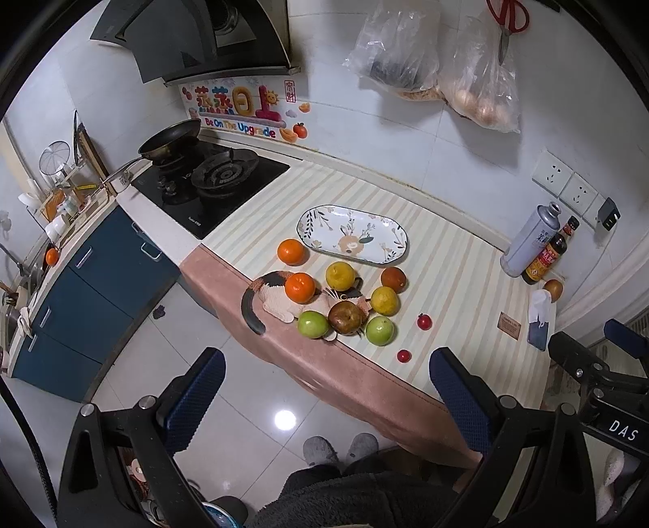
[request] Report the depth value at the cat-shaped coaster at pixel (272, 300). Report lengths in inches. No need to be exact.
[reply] The camera is 21in from the cat-shaped coaster at pixel (272, 300).
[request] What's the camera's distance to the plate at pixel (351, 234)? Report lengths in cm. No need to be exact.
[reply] 62cm from the camera.
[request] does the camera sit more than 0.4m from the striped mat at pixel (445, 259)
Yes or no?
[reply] Yes.
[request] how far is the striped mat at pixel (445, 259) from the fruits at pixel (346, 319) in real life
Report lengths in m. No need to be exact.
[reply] Best guess: 0.32m.
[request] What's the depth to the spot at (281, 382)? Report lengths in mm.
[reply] I'd estimate 1139mm.
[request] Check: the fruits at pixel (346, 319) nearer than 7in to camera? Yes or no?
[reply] No.
